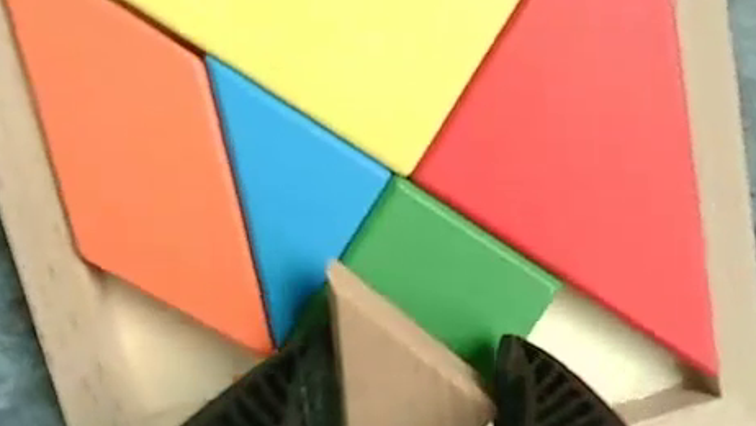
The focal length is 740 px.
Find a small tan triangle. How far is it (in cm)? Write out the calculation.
Location: (416, 405)
Endpoints: (344, 405), (481, 391)
Span in pixels = √((481 - 344)² + (405 - 391)²) = 138 px
Actual span ≈ 2.1 cm
Distance from the camera = focal length · actual span / span in pixels = 740 · 2.1 / 138 = 11.3 cm
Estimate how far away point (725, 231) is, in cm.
13.1
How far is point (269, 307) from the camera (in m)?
0.118
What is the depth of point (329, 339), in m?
0.117
